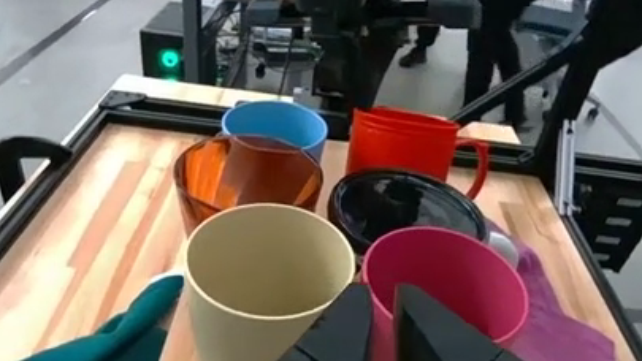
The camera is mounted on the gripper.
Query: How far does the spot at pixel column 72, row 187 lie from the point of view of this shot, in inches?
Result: About 27.2 in.
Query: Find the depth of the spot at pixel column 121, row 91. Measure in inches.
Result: It's 35.8 in away.
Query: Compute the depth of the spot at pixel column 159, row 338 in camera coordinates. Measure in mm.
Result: I'd estimate 461 mm.
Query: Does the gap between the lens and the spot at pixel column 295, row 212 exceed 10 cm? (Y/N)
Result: Y
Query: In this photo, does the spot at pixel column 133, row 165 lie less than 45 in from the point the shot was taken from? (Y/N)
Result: Y
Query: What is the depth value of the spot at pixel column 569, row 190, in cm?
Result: 80.5 cm.
